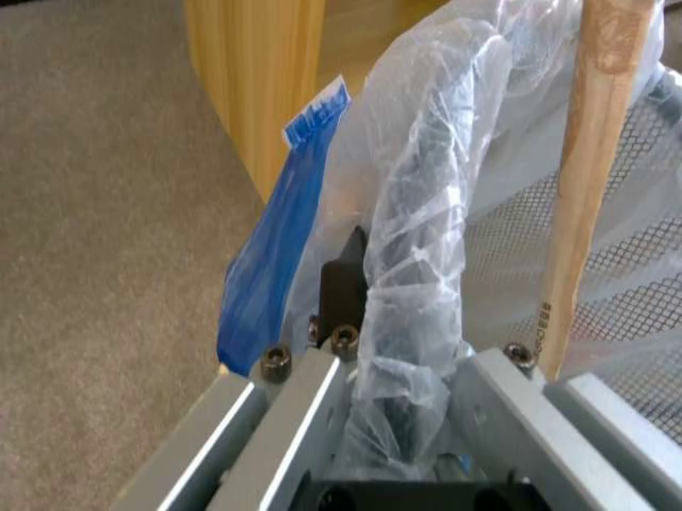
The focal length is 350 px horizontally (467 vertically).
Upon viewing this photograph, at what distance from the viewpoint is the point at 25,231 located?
500 millimetres

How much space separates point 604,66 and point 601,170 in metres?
0.028

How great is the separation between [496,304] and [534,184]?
0.208ft

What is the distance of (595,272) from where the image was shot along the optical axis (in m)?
0.198

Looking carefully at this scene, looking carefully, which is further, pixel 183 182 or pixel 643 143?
pixel 183 182

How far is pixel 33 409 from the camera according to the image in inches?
16.18

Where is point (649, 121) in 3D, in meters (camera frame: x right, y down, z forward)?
(0.146, -0.047, 0.163)

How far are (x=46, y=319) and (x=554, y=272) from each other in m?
0.573

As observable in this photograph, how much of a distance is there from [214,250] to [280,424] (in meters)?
0.506

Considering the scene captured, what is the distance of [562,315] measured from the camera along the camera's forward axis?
0.158m

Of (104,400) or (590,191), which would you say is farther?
(104,400)

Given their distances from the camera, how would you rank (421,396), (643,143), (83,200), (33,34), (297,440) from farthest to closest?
(33,34) > (83,200) > (643,143) > (421,396) > (297,440)

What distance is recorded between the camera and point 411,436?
9.3cm

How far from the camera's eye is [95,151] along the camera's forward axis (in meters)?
0.584

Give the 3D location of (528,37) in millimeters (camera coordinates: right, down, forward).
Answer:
(63, -54, 116)

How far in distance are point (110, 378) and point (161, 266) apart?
134 mm

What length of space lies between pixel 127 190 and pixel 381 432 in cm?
60.0

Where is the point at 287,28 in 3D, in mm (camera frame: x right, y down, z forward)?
(-56, -182, 372)

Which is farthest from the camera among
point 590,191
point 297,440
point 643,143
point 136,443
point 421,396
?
point 136,443

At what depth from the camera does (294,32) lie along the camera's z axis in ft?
1.197

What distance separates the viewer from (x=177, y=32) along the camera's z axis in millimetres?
755

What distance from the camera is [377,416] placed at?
0.093 metres

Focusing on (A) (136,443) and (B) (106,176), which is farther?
(B) (106,176)
